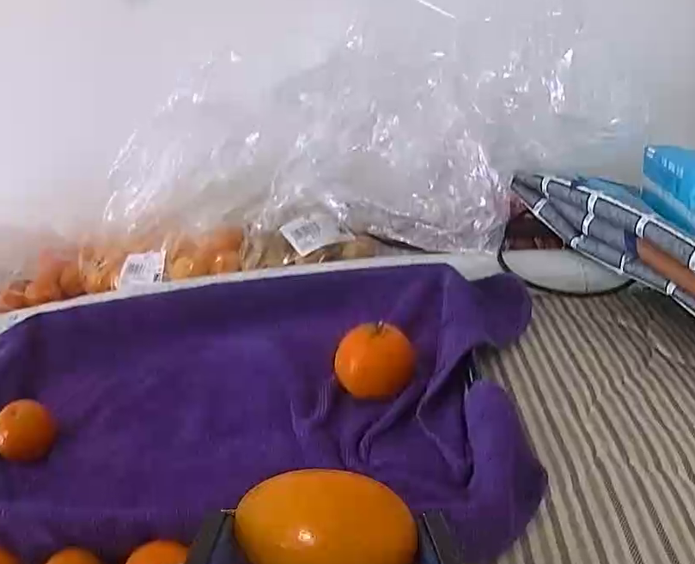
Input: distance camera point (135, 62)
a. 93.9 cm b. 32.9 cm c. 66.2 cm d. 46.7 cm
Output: d
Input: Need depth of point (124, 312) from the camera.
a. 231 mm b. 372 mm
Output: b
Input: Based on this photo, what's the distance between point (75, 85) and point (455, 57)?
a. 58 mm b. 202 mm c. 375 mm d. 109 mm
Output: c
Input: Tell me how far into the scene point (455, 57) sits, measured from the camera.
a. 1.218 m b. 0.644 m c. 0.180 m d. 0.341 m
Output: d
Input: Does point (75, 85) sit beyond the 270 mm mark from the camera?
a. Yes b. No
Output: a
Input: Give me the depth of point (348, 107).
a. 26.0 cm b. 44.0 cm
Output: b
